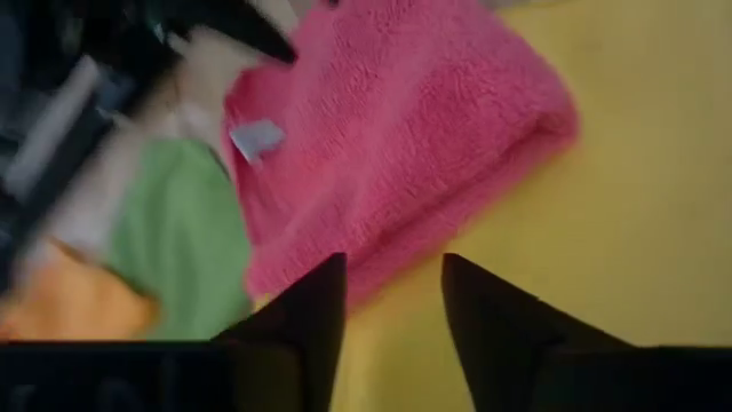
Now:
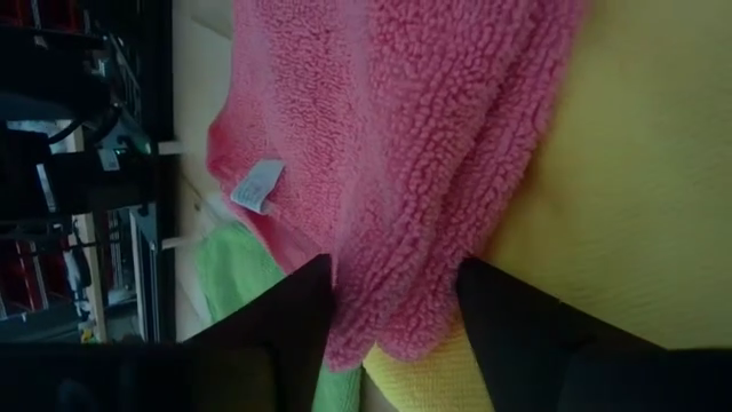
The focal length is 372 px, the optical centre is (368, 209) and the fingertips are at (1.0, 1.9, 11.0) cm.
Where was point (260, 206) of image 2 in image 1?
[249, 154]
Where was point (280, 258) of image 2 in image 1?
[244, 201]
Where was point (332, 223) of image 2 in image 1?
[298, 202]
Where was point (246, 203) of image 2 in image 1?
[241, 146]
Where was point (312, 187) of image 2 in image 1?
[299, 167]
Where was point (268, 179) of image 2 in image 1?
[265, 138]
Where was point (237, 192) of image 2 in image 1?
[238, 133]
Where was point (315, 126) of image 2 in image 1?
[326, 128]
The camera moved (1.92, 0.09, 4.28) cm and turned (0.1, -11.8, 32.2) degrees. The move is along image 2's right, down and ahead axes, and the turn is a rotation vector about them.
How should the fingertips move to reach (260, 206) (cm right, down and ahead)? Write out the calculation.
Same point in image 1: (249, 154)
Lens distortion: small
Without the rotation = (249, 154) rotated by (-0.1, 11.8, -32.2) degrees = (316, 205)
Shift in x = 316 - 260 = 56 px
Pixels from centre = 316 - 368 = -52 px
Depth = (focal length * move right - pixels from centre * move ahead) / shift = (372 * 1.92 - (-52) * 4.28) / 56 = (714.24 - (-222.56)) / 56 = 936.8 / 56 = 16.7 cm
Right of the camera = (x - centre x) * depth / focal length = (260 - 368) * 16.7 / 372 = -4.8 cm
Down from the camera = (y - centre y) * depth / focal length = (206 - 209) * 16.7 / 372 = -0.1 cm
Offset = (right, down, depth) - fingertips = (-4.8, -0.1, 16.7) - (1.0, 1.9, 11.0) = (-5.8, -2.0, 5.7) cm
Between the fingers? no
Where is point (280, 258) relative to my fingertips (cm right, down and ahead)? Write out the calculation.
Same point in image 1: (244, 201)
Lens distortion: small
Without the rotation = (244, 201) rotated by (-0.1, 11.8, -32.2) degrees = (335, 246)
Shift in x = 335 - 280 = 55 px
Pixels from centre = 335 - 368 = -33 px
Depth = (focal length * move right - pixels from centre * move ahead) / shift = (372 * 1.92 - (-33) * 4.28) / 55 = (714.24 - (-141.24)) / 55 = 855.48 / 55 = 15.6 cm
Right of the camera = (x - centre x) * depth / focal length = (280 - 368) * 15.6 / 372 = -3.7 cm
Down from the camera = (y - centre y) * depth / focal length = (258 - 209) * 15.6 / 372 = 2.1 cm
Offset = (right, down, depth) - fingertips = (-3.7, 2.1, 15.6) - (1.0, 1.9, 11.0) = (-4.7, 0.2, 4.6) cm
Between the fingers? no
